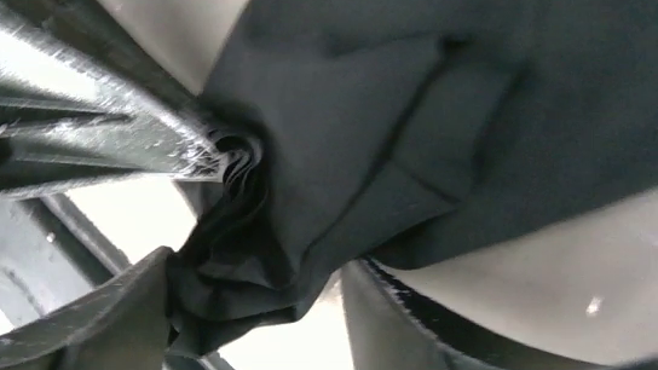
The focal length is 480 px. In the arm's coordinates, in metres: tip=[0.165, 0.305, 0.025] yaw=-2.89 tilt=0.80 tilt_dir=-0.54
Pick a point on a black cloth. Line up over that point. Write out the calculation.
Black cloth: at (438, 69)
Going straight down, the gripper lands at: (259, 255)
Offset right in the image ≈ 0.046 m
Offset up in the image ≈ 0.058 m
Image right, in the arm's axes = (cos(yaw), sin(yaw)) = (cos(-2.89), sin(-2.89)) = (-0.969, -0.249)
Image up, in the arm's axes = (-sin(yaw), cos(yaw)) = (0.249, -0.969)
Move = offset right × image right + offset up × image up = 0.046 × (-0.969, -0.249) + 0.058 × (0.249, -0.969) = (-0.030, -0.068) m
Target = tip + move = (0.165, 0.305) + (-0.030, -0.068) = (0.135, 0.237) m
Distance to move = √((-0.030)² + (-0.068)²) = 0.074 m
Lined up before moving (within 0.02 m)? 0.074 ≥ 0.02, so no
